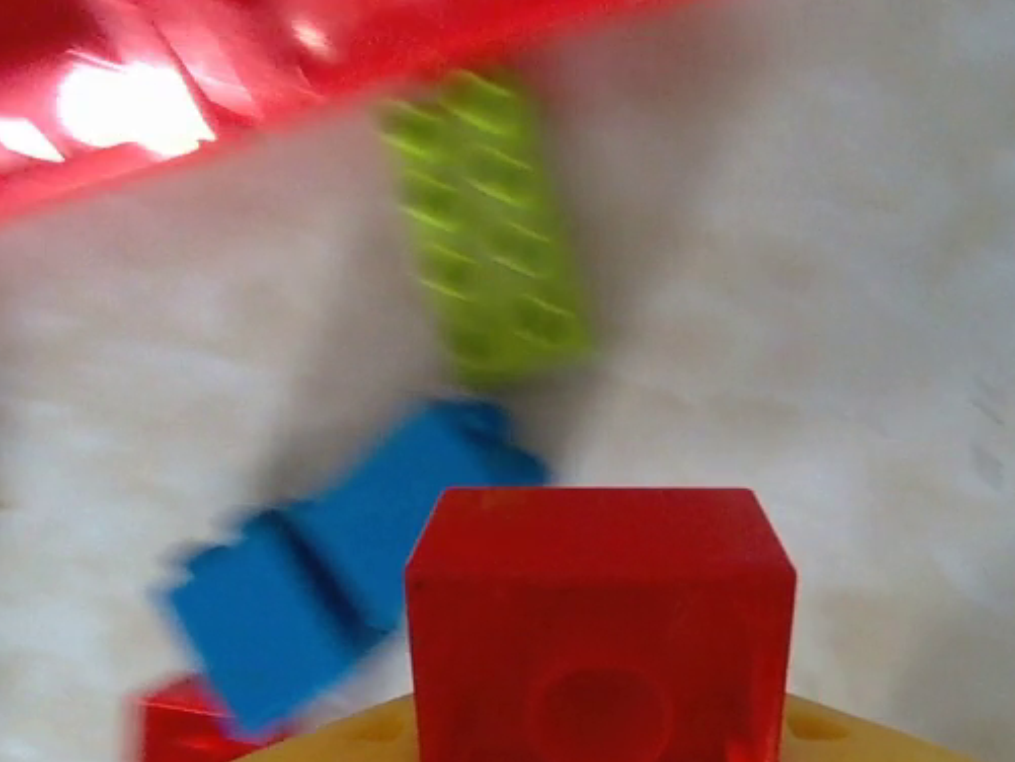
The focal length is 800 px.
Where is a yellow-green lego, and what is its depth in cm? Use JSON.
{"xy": [485, 223], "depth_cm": 16.9}
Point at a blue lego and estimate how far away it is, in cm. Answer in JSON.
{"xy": [343, 558], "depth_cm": 16.5}
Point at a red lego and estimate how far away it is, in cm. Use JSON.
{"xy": [600, 669], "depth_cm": 6.5}
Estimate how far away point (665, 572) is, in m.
0.064
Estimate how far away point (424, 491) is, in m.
0.162
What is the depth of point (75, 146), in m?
0.169
